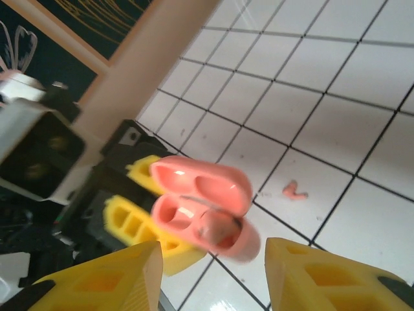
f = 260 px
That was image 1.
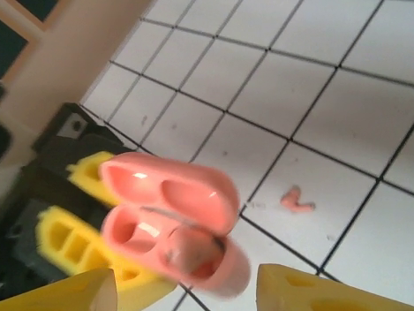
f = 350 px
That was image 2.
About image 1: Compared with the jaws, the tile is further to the right in the image.
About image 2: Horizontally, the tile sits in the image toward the right.
